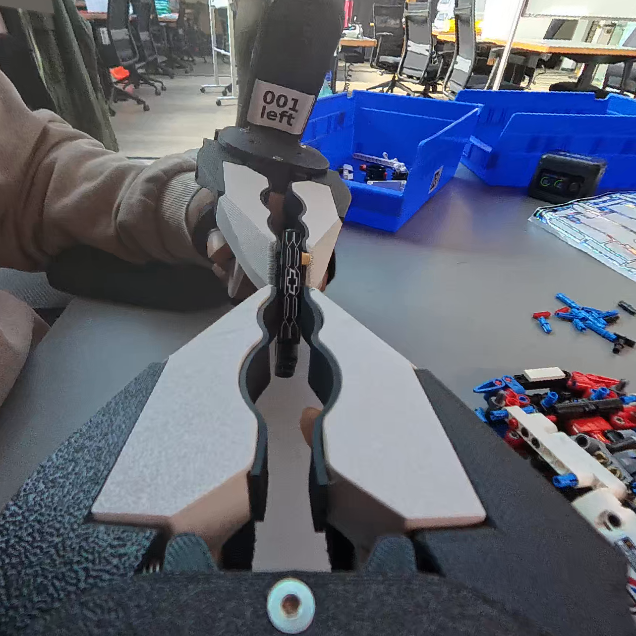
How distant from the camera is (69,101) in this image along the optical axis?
5.485ft

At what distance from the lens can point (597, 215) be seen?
0.506m

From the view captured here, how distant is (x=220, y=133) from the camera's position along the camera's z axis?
24.5 cm

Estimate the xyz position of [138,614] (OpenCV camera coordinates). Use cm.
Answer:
(-2.2, 3.6, 4.7)

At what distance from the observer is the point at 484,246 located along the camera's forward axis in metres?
0.466

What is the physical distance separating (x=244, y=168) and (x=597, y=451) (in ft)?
0.774

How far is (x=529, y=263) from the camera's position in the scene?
439 millimetres

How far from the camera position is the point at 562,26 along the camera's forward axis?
3.686 meters

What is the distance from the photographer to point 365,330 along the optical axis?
0.110 m

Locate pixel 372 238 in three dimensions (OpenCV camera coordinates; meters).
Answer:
(0.061, -0.092, 0.469)

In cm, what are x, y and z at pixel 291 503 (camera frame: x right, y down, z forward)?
(-1.4, 9.7, 20.6)

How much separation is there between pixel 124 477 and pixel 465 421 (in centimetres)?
6.6

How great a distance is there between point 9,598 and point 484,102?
2.879 feet

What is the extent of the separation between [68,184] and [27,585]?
0.371 metres

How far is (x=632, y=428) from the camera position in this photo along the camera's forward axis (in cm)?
23.1

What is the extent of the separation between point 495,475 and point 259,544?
154mm

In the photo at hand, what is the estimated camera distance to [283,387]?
0.888 feet
